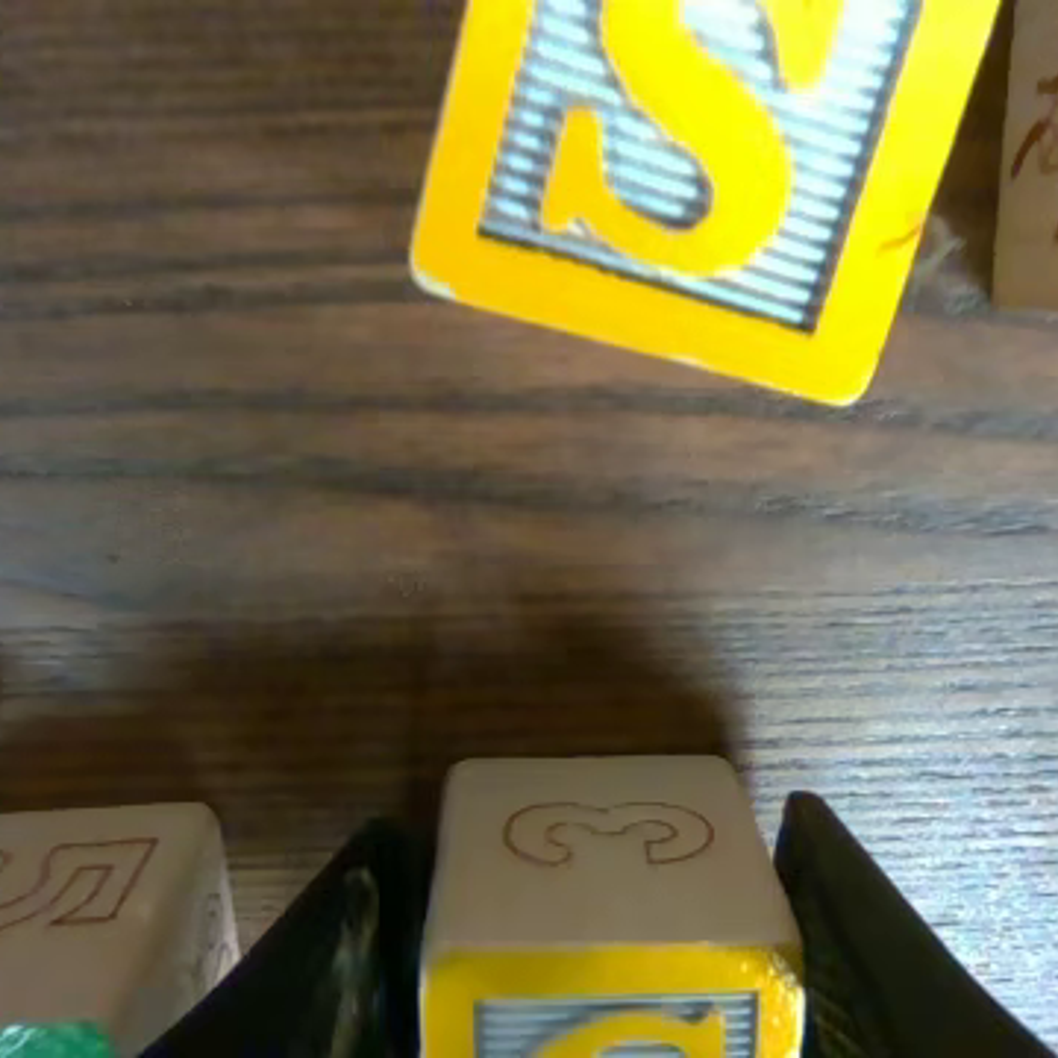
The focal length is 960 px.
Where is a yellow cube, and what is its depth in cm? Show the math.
Location: (695, 145)
Edges: (453, 76), (926, 205)
Apparent span = sqrt((926 - 453)**2 + (205 - 76)**2) = 490 px
True span ~ 3.0 cm
Depth = focal length * true span / apparent span = 960 * 3.0 / 490 = 5.9 cm
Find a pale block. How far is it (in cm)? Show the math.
Location: (609, 930)
Edges: (430, 908), (786, 908)
Apparent span = 786 - 430 = 356 px
True span ~ 2.9 cm
Depth = focal length * true span / apparent span = 960 * 2.9 / 356 = 7.8 cm
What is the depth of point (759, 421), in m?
0.094
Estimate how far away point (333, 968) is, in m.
0.075
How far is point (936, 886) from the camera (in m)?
0.109
